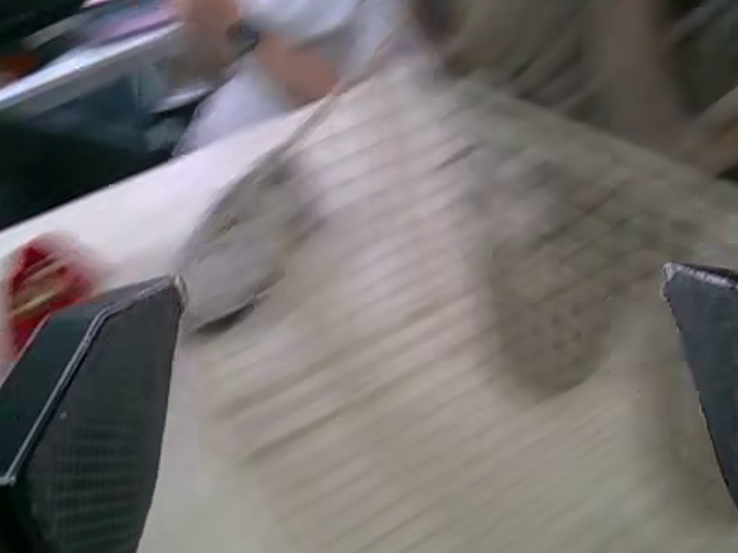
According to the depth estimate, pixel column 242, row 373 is 447 millimetres from the camera.
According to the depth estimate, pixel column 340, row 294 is 493 millimetres from the camera.
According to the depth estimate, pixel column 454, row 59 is 242 millimetres from the camera.
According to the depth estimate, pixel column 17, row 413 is 66 millimetres from the camera.
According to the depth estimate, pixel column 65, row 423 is 68 millimetres from the camera.
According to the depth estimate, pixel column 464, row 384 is 404 millimetres from the camera.
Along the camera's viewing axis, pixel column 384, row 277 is 498 millimetres out.
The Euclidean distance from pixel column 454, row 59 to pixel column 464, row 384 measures 212 millimetres.
